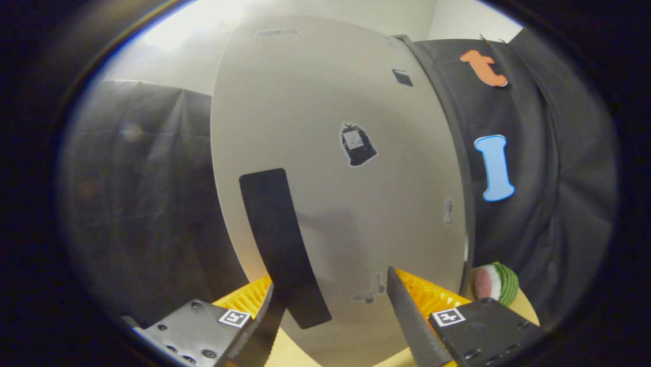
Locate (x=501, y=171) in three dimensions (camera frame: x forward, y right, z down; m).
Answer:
(0.524, 0.716, -0.077)

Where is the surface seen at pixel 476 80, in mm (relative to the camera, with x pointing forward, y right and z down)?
(501, 633, -551)

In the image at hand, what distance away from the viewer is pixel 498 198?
548 millimetres

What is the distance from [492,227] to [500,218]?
0.064 metres

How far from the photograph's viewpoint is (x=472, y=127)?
1.918 ft

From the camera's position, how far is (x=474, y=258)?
0.633 meters

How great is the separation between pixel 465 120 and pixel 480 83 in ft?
0.797

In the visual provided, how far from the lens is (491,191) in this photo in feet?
1.866

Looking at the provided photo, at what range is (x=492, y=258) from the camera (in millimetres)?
568

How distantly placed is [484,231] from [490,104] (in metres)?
0.658

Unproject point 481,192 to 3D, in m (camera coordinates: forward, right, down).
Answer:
(0.601, 0.660, 0.029)

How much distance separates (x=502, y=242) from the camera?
53.5 centimetres

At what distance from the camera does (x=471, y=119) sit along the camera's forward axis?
1.891 feet

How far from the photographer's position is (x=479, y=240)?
619 millimetres

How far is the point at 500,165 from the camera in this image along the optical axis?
1.715ft
